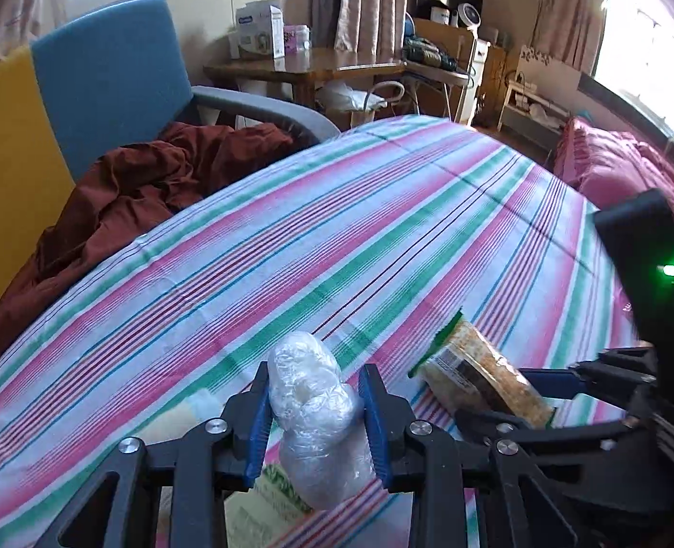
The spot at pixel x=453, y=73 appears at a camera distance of 45.6 inches.
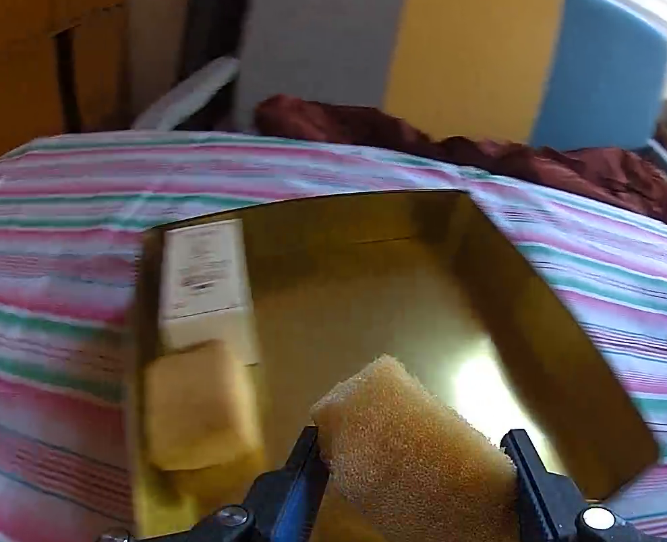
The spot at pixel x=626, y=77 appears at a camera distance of 32.1 inches.
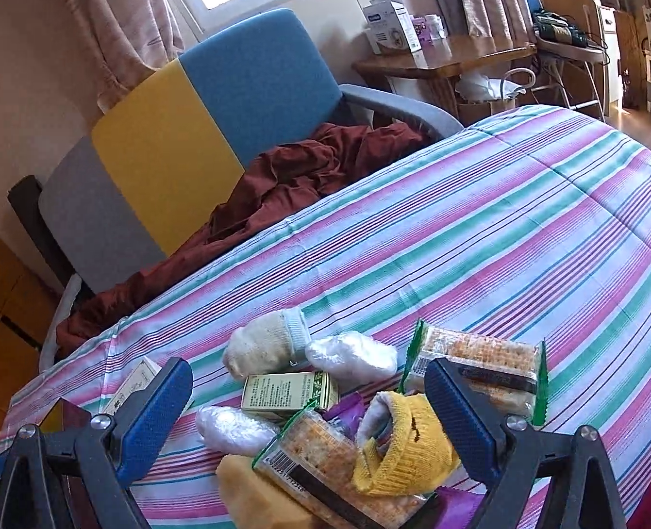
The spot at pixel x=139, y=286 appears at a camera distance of 16.6 inches.
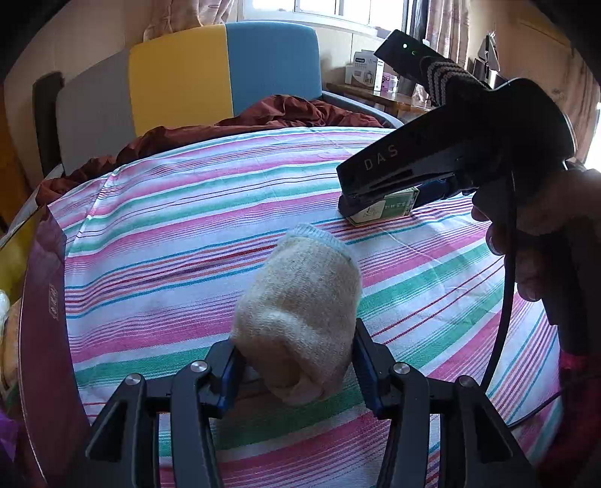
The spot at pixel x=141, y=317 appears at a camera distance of 4.7 inches.
